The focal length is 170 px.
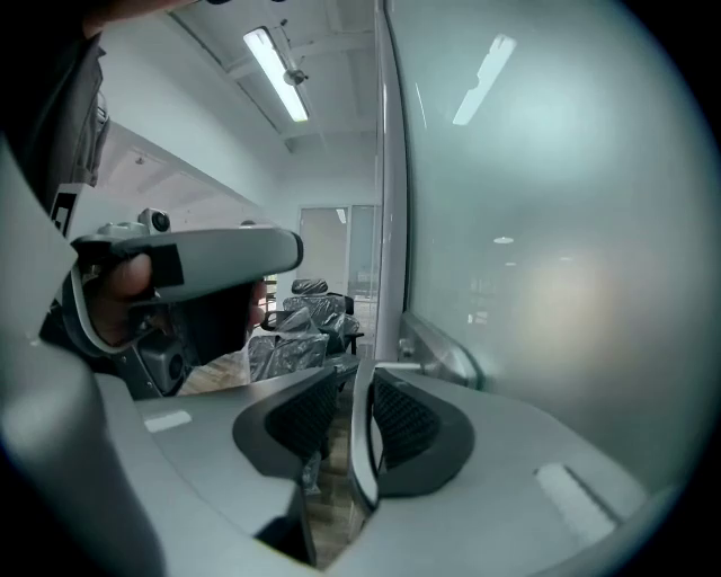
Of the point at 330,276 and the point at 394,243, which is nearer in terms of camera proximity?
the point at 394,243

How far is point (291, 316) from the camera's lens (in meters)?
1.106

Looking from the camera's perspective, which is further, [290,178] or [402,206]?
[290,178]

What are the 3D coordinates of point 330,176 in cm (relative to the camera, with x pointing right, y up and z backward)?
(-52.4, 209.7, -293.5)

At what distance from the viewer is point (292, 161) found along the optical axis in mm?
2954

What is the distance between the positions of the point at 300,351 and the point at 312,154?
3636 mm

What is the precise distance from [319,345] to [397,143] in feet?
3.616

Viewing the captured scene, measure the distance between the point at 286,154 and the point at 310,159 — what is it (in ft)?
1.894

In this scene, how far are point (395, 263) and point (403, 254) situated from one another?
0.72 inches

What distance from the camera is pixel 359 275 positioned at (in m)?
3.067

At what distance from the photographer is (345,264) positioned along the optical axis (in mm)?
3078

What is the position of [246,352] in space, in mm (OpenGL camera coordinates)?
(-778, -466, -1020)

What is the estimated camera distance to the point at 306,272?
3131 millimetres

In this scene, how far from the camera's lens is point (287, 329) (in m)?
1.087

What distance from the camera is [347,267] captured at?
3074 mm

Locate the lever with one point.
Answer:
(358,451)

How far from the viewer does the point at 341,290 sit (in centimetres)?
312.6
